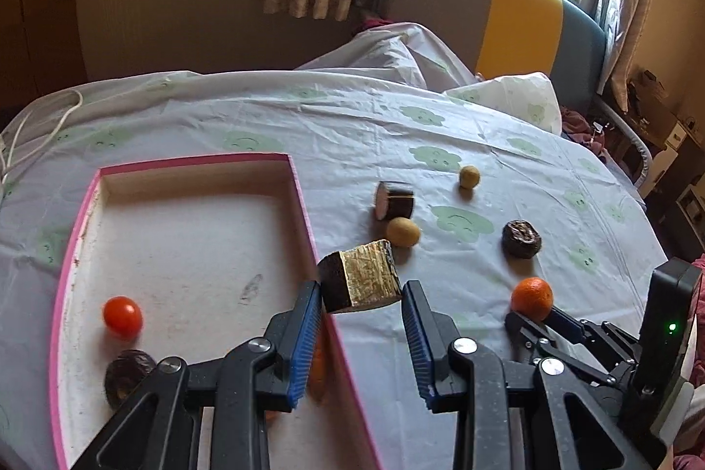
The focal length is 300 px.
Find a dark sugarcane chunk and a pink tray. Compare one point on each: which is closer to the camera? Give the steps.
Dark sugarcane chunk: at (360, 276), depth ≈ 11.4 cm
Pink tray: at (297, 205), depth ≈ 22.8 cm
Compare the depths: 11.4 < 22.8
Answer: dark sugarcane chunk
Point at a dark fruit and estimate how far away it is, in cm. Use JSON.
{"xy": [126, 371], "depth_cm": 10.7}
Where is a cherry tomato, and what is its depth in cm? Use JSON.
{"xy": [122, 316], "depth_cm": 13.1}
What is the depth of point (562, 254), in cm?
28.6
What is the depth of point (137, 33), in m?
0.898
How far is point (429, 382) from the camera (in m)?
0.069
